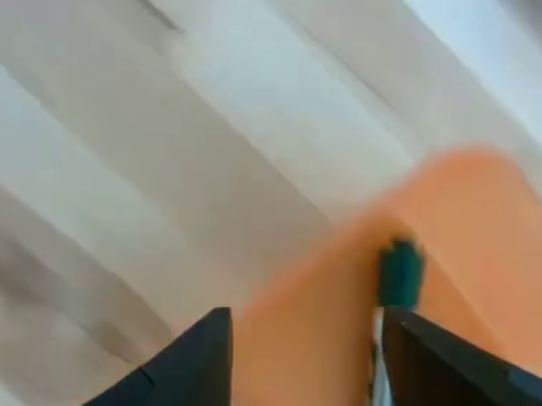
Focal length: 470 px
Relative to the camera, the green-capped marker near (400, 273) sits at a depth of 18.3 centimeters.
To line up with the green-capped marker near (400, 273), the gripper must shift right.
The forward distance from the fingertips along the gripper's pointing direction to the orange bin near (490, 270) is 8.7 centimeters.
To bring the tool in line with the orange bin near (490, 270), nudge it right.
